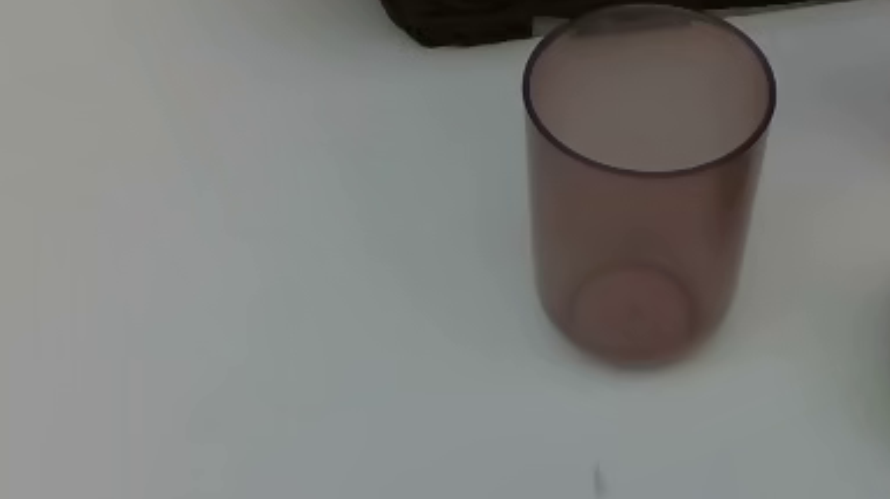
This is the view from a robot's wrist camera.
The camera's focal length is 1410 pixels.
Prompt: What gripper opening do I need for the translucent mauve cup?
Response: 7 centimeters.

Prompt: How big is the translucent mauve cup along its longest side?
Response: 11 centimeters.

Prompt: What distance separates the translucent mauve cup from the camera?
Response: 44 centimeters.

